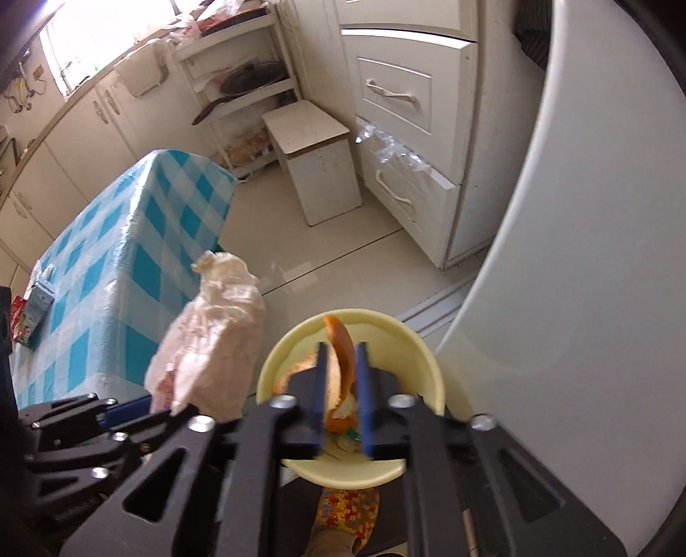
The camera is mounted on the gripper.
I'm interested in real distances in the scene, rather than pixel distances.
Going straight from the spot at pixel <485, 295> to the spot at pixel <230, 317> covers 0.171m.
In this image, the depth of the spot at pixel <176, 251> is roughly 0.366m.
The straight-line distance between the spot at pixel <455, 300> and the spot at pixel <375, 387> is 0.558m.
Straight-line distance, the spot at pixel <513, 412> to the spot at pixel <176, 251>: 0.502m.
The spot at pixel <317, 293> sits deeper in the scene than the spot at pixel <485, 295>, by 0.473m.
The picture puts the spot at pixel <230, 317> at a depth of 0.120m.
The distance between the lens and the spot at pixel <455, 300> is 0.584m.
